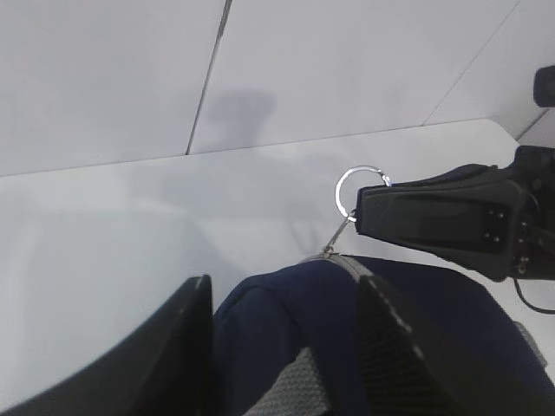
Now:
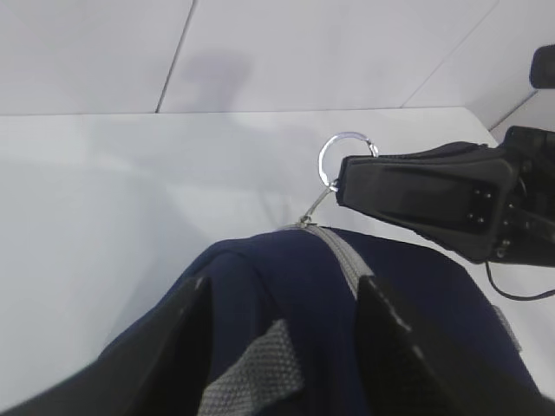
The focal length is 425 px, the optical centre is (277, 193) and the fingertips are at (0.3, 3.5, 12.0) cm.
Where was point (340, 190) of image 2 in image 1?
[358, 220]
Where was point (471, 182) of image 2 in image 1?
[483, 204]
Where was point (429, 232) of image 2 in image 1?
[449, 254]
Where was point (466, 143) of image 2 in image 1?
[477, 165]
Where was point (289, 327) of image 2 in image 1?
[315, 353]
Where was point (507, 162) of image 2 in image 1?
[516, 183]
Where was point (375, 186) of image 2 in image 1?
[390, 214]
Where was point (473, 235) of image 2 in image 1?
[491, 254]
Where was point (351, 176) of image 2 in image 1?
[367, 206]
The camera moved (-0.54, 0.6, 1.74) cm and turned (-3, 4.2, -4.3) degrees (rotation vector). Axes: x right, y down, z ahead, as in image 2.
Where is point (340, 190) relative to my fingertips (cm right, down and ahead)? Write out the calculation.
In image 1: (358, 220)
Lens distortion: small
With the camera's turn undone = (358, 220) rotated by (3, -4.2, 4.3) degrees = (325, 202)
Parallax in x = 325 - 340 = -15 px
Pixels from centre = 325 - 277 = 48 px
Depth = (focal length * move right - pixels from centre * move ahead) / parallax = (425 * (-0.54) - 48 * 1.74) / (-15) = (-229.5 - 83.52) / (-15) = -313.02 / (-15) = 20.9 cm
Right of the camera = (x - centre x) * depth / focal length = (340 - 277) * 20.9 / 425 = 3.1 cm
Down from the camera = (y - centre y) * depth / focal length = (190 - 193) * 20.9 / 425 = -0.1 cm
Offset = (right, down, depth) - fingertips = (3.1, -0.1, 20.9) - (0.3, 3.5, 12.0) = (2.8, -3.6, 8.9) cm
Between the fingers? no
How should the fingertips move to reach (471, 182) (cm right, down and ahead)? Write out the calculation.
In image 1: (483, 204)
Lens distortion: small
With the camera's turn undone = (483, 204) rotated by (3, -4.2, 4.3) degrees = (445, 196)
Parallax in x = 445 - 471 = -26 px
Pixels from centre = 445 - 277 = 168 px
Depth = (focal length * move right - pixels from centre * move ahead) / parallax = (425 * (-0.54) - 168 * 1.74) / (-26) = (-229.5 - 292.32) / (-26) = -521.82 / (-26) = 20.1 cm
Right of the camera = (x - centre x) * depth / focal length = (471 - 277) * 20.1 / 425 = 9.2 cm
Down from the camera = (y - centre y) * depth / focal length = (182 - 193) * 20.1 / 425 = -0.5 cm
Offset = (right, down, depth) - fingertips = (9.2, -0.5, 20.1) - (0.3, 3.5, 12.0) = (8.9, -4.0, 8.1) cm
Between the fingers? no
